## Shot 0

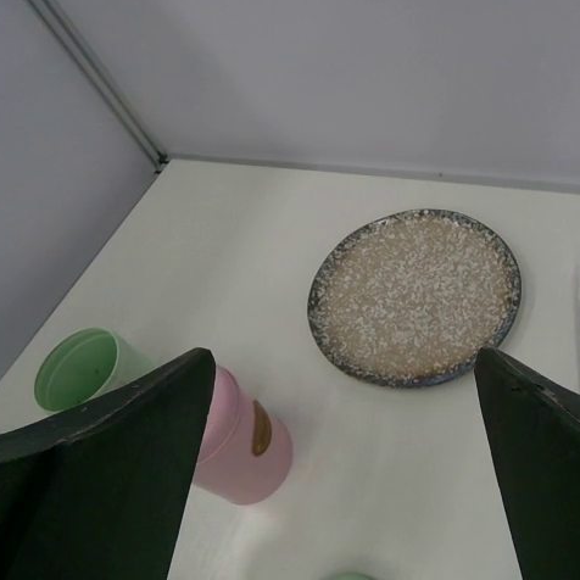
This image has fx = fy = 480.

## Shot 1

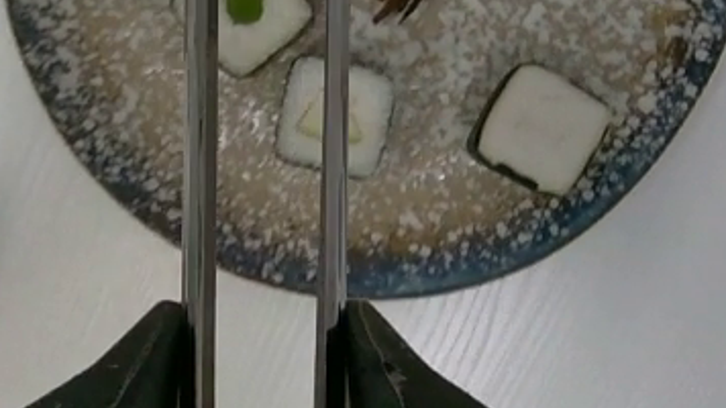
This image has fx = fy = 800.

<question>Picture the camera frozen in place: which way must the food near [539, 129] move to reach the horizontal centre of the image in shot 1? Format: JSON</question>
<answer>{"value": "left"}</answer>
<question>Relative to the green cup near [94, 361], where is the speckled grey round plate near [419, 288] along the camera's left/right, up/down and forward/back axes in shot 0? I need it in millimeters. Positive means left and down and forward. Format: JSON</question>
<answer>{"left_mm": -404, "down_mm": -90, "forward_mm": 51}</answer>
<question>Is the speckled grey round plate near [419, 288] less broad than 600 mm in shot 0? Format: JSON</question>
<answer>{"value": true}</answer>
